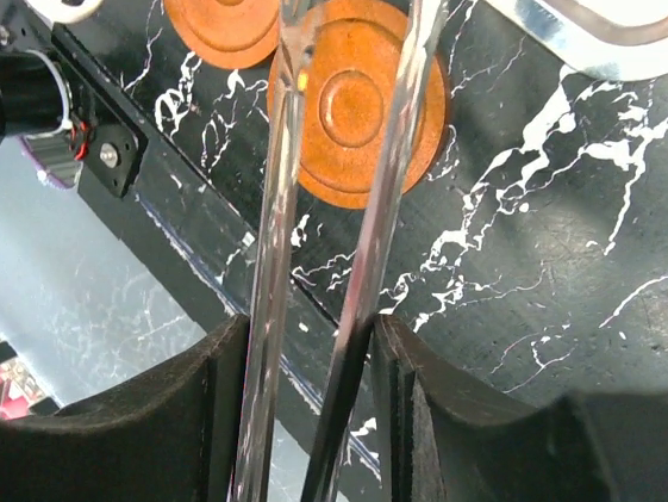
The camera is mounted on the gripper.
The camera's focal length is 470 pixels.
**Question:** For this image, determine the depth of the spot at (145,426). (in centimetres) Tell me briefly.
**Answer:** I'd say 6.1 cm.

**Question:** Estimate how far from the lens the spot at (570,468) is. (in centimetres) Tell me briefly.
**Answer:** The spot at (570,468) sits about 3.6 cm away.

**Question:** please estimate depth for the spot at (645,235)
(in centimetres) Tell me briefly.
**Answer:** Depth: 21.0 cm.

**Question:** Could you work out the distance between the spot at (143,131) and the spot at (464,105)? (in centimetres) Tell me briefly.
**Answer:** Approximately 25.3 cm.

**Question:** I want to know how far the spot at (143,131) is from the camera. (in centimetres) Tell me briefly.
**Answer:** The depth is 36.8 cm.

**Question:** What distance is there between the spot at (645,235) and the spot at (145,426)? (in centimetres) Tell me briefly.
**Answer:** Around 22.5 cm.

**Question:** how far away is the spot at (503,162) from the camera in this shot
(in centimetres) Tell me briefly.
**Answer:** Somewhere near 23.2 cm.

